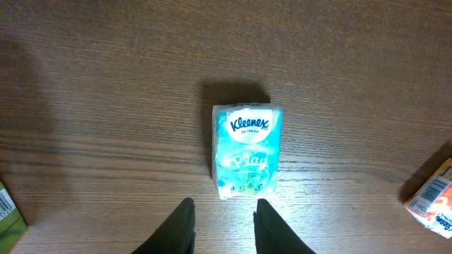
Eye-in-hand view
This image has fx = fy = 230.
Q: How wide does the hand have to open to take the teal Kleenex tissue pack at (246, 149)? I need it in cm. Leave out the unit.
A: 5.3
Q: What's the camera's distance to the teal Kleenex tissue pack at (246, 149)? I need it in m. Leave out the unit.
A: 0.178
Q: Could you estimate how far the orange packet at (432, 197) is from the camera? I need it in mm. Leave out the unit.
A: 244
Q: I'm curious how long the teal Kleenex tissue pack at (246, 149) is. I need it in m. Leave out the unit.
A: 0.077
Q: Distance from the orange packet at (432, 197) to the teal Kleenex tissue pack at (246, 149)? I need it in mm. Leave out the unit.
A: 225
